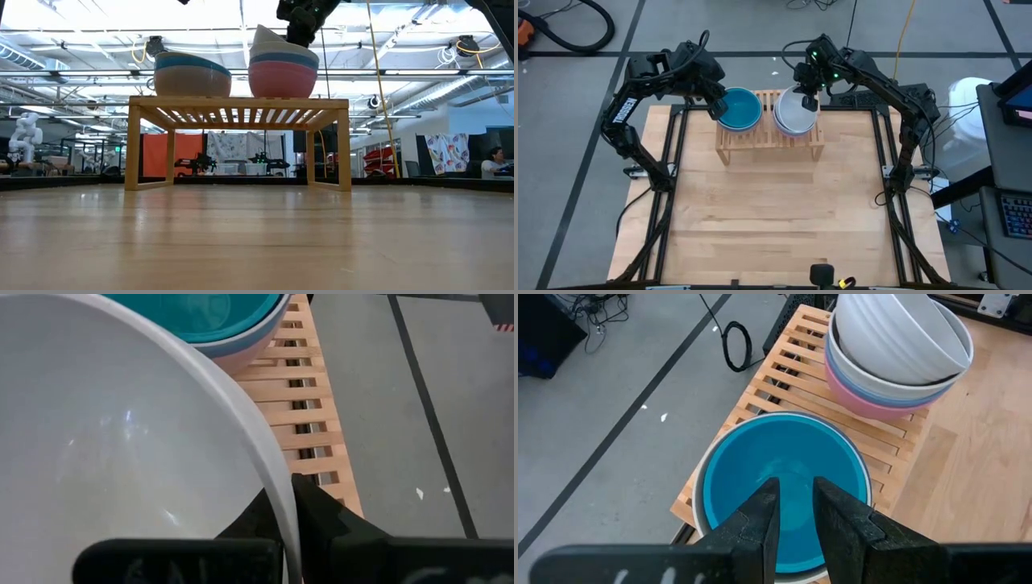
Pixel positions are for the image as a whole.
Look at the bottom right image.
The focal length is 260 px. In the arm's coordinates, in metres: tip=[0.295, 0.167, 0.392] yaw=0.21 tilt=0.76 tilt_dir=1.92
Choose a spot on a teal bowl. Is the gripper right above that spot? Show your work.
Teal bowl: pixel (783, 468)
Going straight down, the gripper lands at: (813, 537)
Offset right in the image ≈ -0.027 m
Offset up in the image ≈ 0.063 m
Image right, in the arm's axes = (cos(yaw), sin(yaw)) = (cos(0.21), sin(0.21)) = (0.978, 0.208)
Image up, in the arm's axes = (-sin(yaw), cos(yaw)) = (-0.208, 0.978)
Move = offset right * image right + offset up * image up = -0.027 * (0.978, 0.208) + 0.063 * (-0.208, 0.978) = (-0.040, 0.056) m
New position = tip + move = (0.295, 0.167) + (-0.040, 0.056) = (0.255, 0.223) m
Distance to move = sqrt((-0.040)^2 + 0.056^2) = 0.069 m
Lined up (within 0.02 m)? 0.069 >= 0.02, so no
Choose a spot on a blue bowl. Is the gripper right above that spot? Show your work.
Blue bowl: pixel (877, 397)
Going straight down, the gripper lands at: (813, 537)
Offset right in the image ≈ 0.076 m
Offset up in the image ≈ 0.123 m
Image right, in the arm's axes = (cos(yaw), sin(yaw)) = (cos(0.21), sin(0.21)) = (0.978, 0.208)
Image up, in the arm's axes = (-sin(yaw), cos(yaw)) = (-0.208, 0.978)
Move = offset right * image right + offset up * image up = 0.076 * (0.978, 0.208) + 0.123 * (-0.208, 0.978) = (0.049, 0.136) m
New position = tip + move = (0.295, 0.167) + (0.049, 0.136) = (0.344, 0.303) m
Distance to move = sqrt(0.049^2 + 0.136^2) = 0.145 m
Lined up (within 0.02 m)? 0.145 >= 0.02, so no
